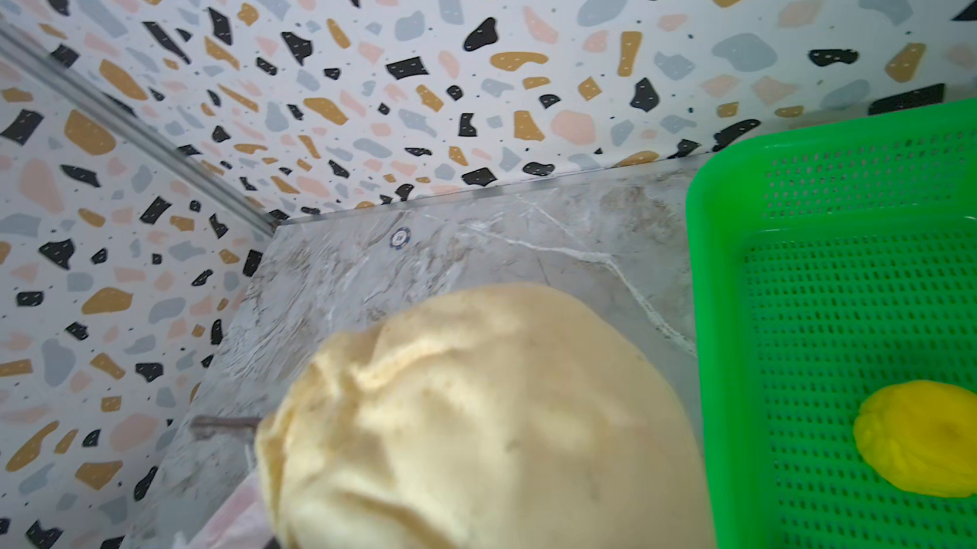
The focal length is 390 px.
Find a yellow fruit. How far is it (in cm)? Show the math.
Position in the image: (937, 441)
Endpoints: (928, 494), (946, 384)
Span in the image = sqrt((946 - 928)**2 + (494 - 384)**2) = 111 px
Actual span ~ 6.6 cm
Distance from the camera = focal length * actual span / span in the image = 390 * 6.6 / 111 = 23.2 cm
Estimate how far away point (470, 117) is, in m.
0.536
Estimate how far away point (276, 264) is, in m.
0.768
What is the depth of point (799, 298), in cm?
35.5
